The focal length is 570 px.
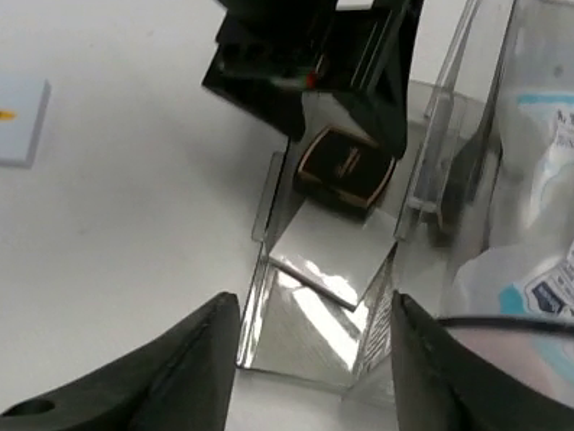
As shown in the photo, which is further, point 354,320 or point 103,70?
point 103,70

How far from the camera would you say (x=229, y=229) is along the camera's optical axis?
0.452m

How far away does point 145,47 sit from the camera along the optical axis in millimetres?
517

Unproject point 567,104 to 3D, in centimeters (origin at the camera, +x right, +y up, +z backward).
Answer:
(15.8, 6.3, -30.9)

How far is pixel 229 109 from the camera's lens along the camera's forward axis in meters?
0.492

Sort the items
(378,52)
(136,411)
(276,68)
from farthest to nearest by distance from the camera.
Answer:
(276,68)
(378,52)
(136,411)

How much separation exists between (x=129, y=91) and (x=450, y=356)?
45.3 centimetres

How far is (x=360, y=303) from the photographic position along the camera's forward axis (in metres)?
0.428

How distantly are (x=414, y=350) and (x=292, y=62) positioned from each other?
0.216 m

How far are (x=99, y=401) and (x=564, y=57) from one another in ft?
1.089

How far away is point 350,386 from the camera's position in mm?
404

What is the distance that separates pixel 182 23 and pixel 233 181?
163 mm

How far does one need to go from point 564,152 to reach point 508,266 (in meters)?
0.075

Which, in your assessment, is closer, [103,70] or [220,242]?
[220,242]

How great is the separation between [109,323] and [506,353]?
0.290m

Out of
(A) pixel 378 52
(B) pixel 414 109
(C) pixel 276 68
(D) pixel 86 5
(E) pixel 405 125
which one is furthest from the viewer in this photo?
(D) pixel 86 5

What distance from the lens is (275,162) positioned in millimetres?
473

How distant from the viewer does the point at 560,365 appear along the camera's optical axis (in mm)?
249

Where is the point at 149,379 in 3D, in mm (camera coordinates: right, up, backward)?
(-21, -26, -89)

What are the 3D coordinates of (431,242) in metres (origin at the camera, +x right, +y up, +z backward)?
(0.115, -0.021, -0.441)

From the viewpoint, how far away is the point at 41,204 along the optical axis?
46.4cm

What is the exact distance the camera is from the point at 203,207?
0.460 m

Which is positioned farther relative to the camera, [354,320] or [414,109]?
[414,109]
